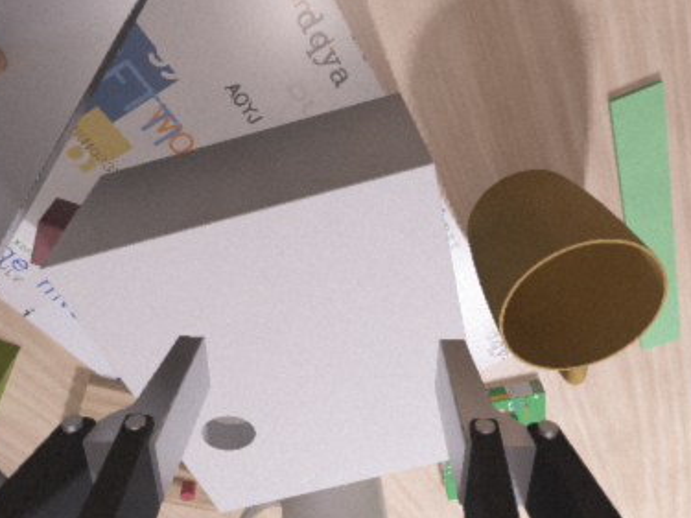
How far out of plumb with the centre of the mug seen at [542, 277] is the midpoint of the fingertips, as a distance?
120 millimetres

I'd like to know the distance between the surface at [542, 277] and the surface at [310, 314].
154 millimetres

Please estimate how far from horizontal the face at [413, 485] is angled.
0 deg

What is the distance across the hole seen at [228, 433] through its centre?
26 millimetres

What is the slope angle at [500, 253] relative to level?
88 deg

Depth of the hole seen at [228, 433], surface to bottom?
16 millimetres

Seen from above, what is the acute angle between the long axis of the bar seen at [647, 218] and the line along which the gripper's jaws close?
67 deg

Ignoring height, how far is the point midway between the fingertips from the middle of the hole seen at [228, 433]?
105 millimetres

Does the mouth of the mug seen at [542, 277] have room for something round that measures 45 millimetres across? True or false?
true

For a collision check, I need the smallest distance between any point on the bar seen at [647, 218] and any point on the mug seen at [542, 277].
21 millimetres

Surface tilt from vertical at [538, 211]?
3 deg

